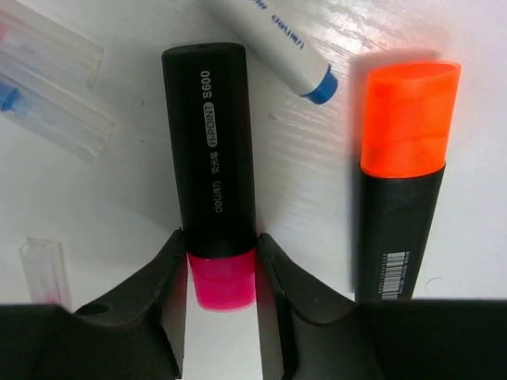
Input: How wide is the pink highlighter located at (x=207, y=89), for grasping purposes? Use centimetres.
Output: 2.5 centimetres.
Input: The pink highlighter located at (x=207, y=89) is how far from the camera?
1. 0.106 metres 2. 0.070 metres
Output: 1
